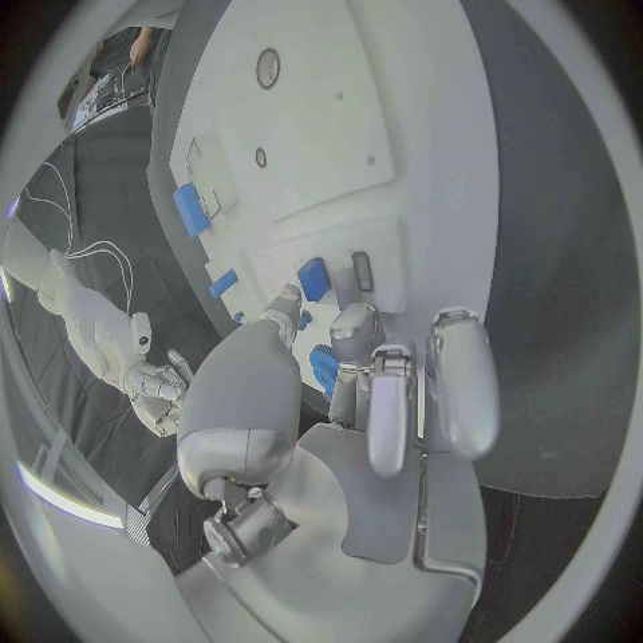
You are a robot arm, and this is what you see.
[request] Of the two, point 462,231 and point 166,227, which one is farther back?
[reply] point 166,227
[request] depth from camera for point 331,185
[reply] 9.5 centimeters
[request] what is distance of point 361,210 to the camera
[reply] 10.0 centimeters
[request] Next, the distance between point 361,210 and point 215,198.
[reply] 14.6 centimeters
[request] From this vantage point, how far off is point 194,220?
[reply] 20.1 centimeters
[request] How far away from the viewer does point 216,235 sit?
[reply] 22.8 centimeters
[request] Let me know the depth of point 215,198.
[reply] 14.7 centimeters
